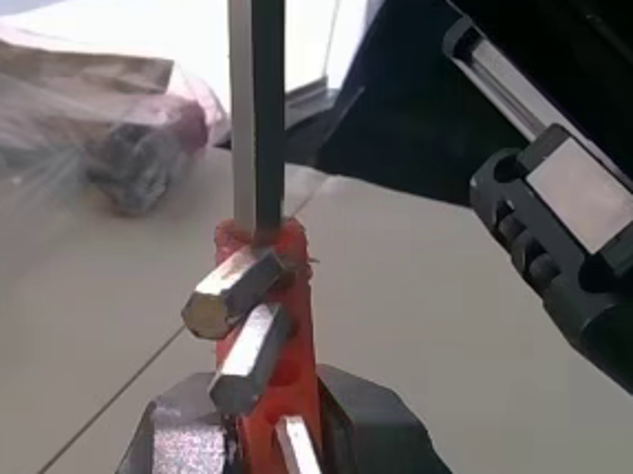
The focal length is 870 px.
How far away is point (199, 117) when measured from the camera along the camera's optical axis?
638mm

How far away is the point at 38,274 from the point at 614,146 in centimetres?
43.7

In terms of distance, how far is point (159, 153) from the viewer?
1.888 ft

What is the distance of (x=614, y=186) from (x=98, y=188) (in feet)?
1.648

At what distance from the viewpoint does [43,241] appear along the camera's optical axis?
0.523 metres

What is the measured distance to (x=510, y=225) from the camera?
119 millimetres

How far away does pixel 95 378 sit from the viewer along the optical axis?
1.327 feet

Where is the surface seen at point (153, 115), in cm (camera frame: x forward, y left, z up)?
(59.6, 11.1, 8.2)

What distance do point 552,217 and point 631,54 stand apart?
0.106 feet

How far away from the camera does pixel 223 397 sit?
0.067 m

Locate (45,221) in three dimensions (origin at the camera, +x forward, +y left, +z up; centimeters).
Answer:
(53.5, 16.9, 1.0)

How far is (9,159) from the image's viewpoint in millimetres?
521

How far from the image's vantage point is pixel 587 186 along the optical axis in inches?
4.27

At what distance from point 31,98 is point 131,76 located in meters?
0.117

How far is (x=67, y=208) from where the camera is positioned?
0.559m

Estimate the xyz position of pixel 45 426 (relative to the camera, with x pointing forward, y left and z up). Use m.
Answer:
(0.365, 0.118, -0.083)

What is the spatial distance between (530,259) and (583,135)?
0.081 feet
